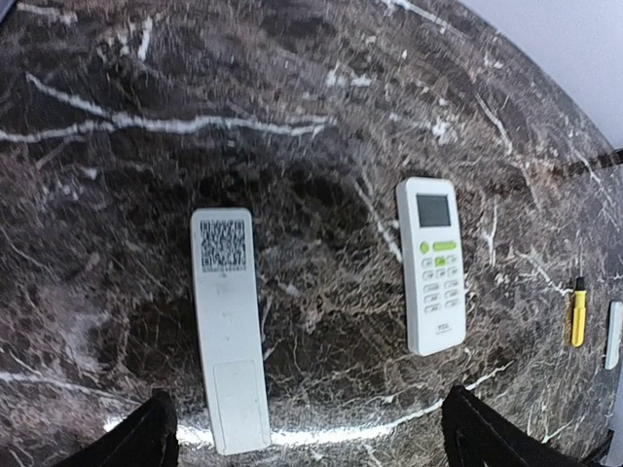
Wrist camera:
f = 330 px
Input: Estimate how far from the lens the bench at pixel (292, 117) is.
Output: Its depth is about 23.2 centimeters.
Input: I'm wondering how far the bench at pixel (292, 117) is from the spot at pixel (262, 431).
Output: The distance is about 21.2 centimeters.
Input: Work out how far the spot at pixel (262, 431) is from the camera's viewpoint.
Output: I'd estimate 17.9 centimeters.
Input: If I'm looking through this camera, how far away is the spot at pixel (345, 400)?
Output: It's about 22.2 centimeters away.
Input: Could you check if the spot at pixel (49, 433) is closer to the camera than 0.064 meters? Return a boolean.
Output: false
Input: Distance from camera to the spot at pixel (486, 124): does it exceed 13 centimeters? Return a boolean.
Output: true
